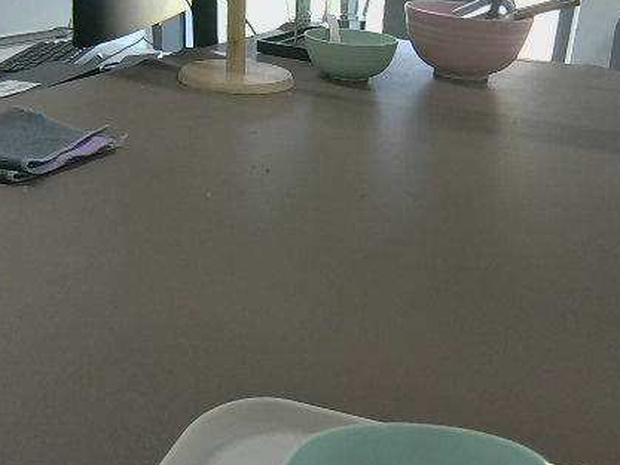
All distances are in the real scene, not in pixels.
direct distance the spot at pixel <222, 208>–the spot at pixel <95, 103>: 32.3 cm
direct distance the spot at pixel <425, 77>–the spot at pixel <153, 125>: 45.7 cm
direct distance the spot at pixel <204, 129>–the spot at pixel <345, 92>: 25.0 cm
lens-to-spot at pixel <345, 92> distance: 89.8 cm
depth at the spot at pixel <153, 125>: 72.4 cm
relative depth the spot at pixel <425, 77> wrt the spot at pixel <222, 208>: 47.4 cm
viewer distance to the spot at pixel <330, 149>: 68.5 cm
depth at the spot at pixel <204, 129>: 71.8 cm
